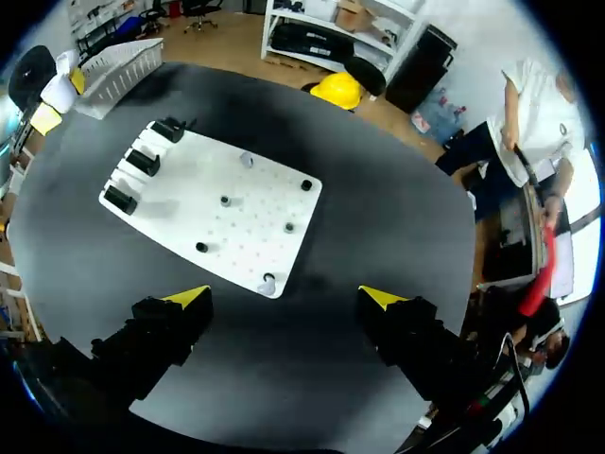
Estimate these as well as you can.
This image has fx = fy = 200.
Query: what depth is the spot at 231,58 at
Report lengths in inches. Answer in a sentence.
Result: The spot at 231,58 lies at roughly 55.6 in from the camera.
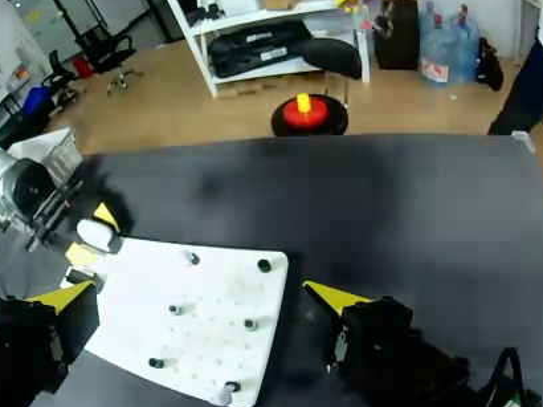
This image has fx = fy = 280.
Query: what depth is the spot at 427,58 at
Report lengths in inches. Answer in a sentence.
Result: The spot at 427,58 lies at roughly 58.1 in from the camera.
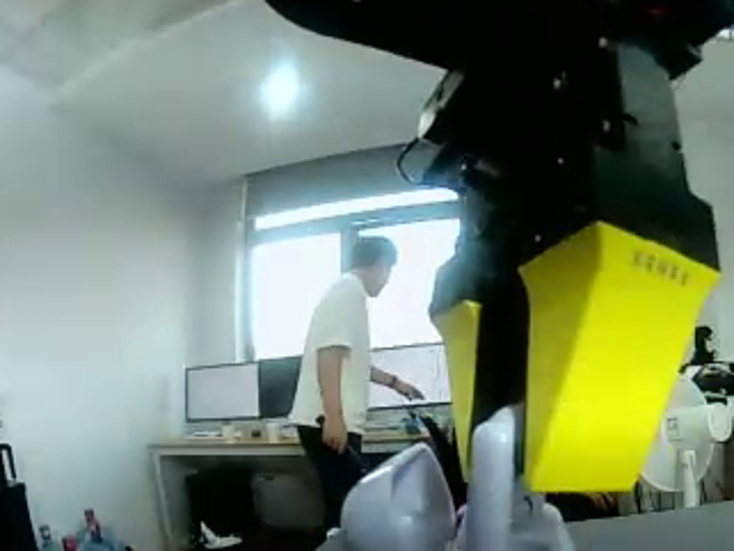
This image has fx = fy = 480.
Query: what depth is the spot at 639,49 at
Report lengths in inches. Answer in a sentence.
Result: The spot at 639,49 lies at roughly 2.9 in from the camera.
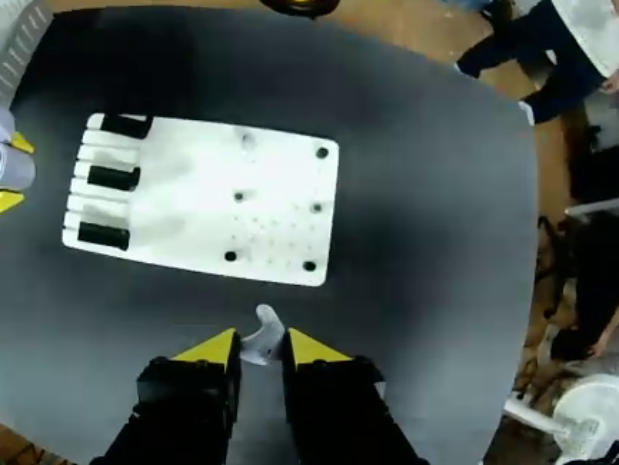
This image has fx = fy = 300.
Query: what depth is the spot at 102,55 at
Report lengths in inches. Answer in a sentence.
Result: The spot at 102,55 lies at roughly 11.1 in from the camera.
